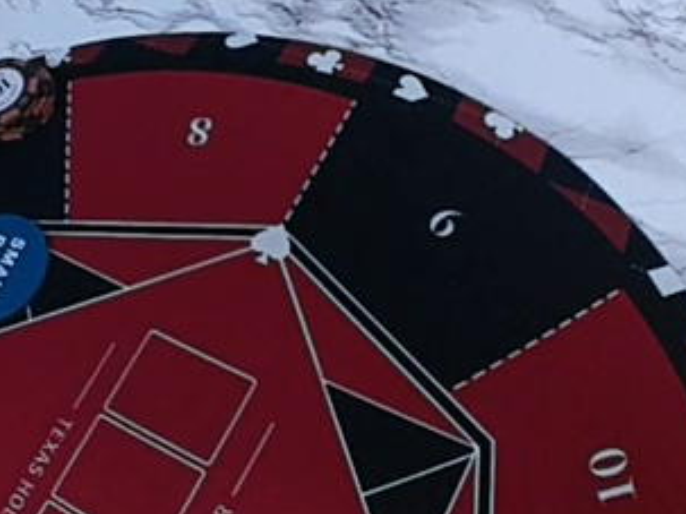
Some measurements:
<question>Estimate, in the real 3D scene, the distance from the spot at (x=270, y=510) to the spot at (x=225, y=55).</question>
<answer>Around 20.3cm.</answer>
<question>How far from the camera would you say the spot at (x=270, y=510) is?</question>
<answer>Looks like 25.3cm.</answer>
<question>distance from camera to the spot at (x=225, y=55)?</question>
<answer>Depth: 34.7cm.</answer>
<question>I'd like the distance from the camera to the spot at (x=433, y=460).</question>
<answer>Roughly 25.9cm.</answer>
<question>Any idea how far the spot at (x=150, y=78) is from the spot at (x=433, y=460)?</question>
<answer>About 21.0cm apart.</answer>
